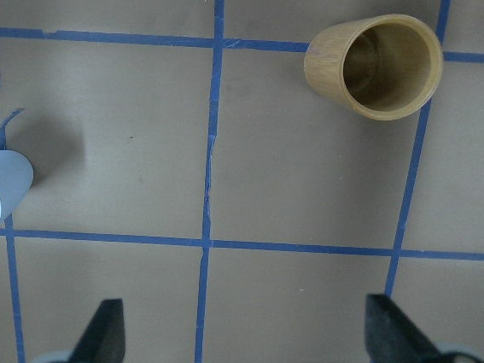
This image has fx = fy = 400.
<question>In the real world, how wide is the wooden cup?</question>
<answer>around 8.1 centimeters</answer>
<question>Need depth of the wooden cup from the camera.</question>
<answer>around 41.7 centimeters</answer>
